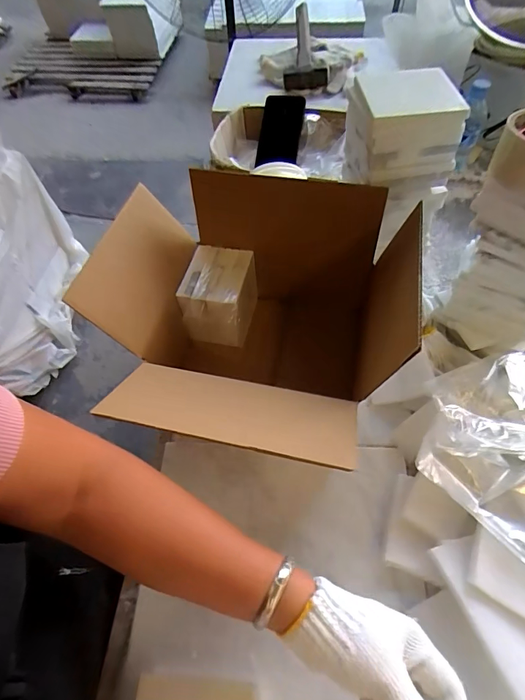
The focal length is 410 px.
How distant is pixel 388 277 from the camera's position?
535mm

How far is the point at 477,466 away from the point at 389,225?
31.6cm

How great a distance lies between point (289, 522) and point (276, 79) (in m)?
0.898

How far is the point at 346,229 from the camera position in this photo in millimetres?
530

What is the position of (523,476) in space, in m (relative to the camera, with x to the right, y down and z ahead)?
(0.287, 0.139, 0.454)

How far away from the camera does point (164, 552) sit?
0.329m

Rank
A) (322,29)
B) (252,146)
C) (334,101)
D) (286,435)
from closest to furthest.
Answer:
(286,435) → (252,146) → (334,101) → (322,29)

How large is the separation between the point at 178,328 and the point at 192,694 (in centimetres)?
39.7

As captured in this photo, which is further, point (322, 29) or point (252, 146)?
point (322, 29)

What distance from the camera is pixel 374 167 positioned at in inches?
18.64

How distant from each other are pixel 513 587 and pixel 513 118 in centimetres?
43.5

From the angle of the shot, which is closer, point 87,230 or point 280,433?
point 280,433

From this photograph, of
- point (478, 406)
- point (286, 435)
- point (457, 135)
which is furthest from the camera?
point (478, 406)

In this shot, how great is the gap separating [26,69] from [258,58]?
6.466 feet

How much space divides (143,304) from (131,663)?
1.250ft

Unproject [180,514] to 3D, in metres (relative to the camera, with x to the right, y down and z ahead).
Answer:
(-0.066, 0.133, 0.334)

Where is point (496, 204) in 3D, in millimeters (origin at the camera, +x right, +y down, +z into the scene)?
(241, -151, 427)

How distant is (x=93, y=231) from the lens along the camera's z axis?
6.141 feet

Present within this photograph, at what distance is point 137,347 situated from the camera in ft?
1.553

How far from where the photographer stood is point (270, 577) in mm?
324

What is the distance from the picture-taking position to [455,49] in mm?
825

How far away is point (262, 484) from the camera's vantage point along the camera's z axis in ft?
1.671
